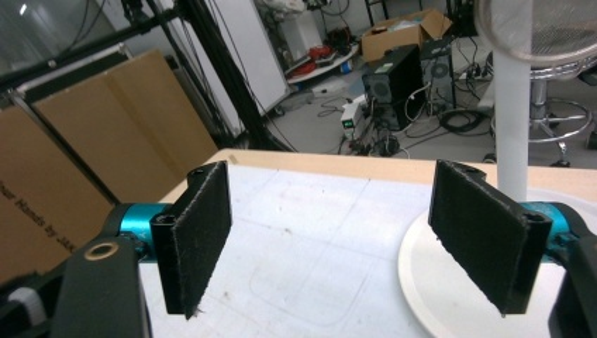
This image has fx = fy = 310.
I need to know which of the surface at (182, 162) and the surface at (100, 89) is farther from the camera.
the surface at (182, 162)
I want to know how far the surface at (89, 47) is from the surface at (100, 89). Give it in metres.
~0.80 m
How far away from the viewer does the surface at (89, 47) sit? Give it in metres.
~1.10 m
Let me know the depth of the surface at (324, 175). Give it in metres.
~0.53 m
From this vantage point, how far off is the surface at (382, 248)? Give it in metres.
~0.36 m
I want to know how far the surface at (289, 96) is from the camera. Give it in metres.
~2.90 m
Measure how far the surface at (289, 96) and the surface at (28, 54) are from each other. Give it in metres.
~2.04 m
